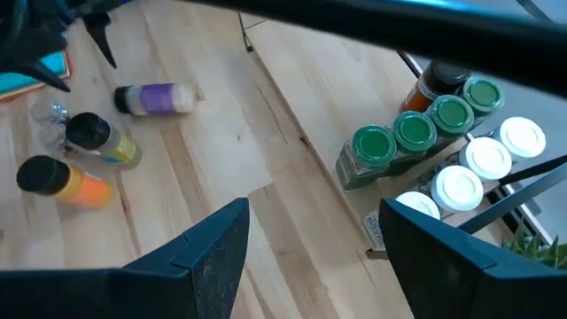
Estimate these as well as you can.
If this photo were mirrored horizontally, would the black lid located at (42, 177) appear to the right or left of the dark-lidded jar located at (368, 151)? Answer: right
In the picture, is moving to the black lid from the centre a move towards or away from the left edge? Answer: towards
